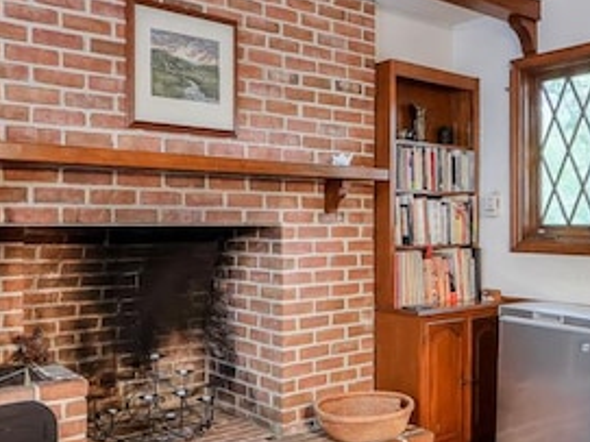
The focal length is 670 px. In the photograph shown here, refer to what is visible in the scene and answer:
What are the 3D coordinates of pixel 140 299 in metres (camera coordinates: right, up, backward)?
(-0.72, -0.37, -3.15)

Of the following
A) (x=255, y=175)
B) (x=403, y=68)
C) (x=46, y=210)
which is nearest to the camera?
(x=46, y=210)

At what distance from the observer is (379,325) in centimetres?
330

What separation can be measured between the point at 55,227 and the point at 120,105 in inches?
21.5

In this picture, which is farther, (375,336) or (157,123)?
(375,336)

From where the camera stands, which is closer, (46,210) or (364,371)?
(46,210)

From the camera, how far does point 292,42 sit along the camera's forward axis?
307 cm

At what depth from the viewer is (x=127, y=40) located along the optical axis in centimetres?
258

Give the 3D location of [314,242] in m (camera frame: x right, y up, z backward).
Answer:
(0.10, -0.11, -3.13)

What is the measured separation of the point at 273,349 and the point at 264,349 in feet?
0.21

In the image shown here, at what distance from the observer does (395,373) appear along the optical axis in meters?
3.21

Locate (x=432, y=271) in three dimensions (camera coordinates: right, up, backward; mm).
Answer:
(714, -265, -3420)

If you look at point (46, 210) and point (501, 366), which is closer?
point (46, 210)

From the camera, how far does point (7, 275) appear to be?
9.09 ft

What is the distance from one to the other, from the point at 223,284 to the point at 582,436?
1.78 meters

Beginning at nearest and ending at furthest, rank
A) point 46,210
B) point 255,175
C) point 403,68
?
point 46,210
point 255,175
point 403,68

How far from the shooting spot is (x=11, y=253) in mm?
2781

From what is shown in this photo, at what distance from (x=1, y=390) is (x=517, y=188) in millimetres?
2582

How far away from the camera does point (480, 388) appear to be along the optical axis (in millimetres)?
3312

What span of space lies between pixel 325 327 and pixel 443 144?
1219mm

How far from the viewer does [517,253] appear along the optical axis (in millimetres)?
3486

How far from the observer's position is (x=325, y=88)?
3190mm

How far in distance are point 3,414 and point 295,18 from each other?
2017 mm
